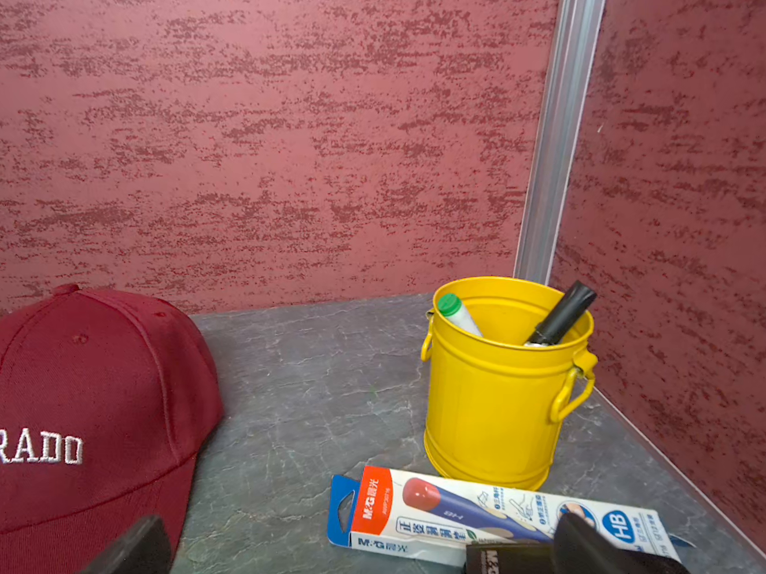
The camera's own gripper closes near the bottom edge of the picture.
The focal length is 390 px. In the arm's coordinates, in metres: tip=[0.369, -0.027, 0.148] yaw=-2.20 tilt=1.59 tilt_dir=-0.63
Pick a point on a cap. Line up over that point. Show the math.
Cap: at (69, 410)
Spot straight below the gripper: below the image
Offset right in the image ≈ -0.174 m
Offset up in the image ≈ 0.116 m
Image right, in the arm's axes = (cos(yaw), sin(yaw)) = (cos(-2.20), sin(-2.20)) = (-0.589, -0.808)
Image up, in the arm's axes = (-sin(yaw), cos(yaw)) = (0.808, -0.589)
Move = offset right × image right + offset up × image up = -0.174 × (-0.589, -0.808) + 0.116 × (0.808, -0.589) = (0.196, 0.072) m
Goal = tip + move = (0.369, -0.027) + (0.196, 0.072) = (0.565, 0.045) m
Length of the move = √(0.196² + 0.072²) = 0.209 m
Lined up to begin with (within 0.02 m)? 0.209 ≥ 0.02, so no
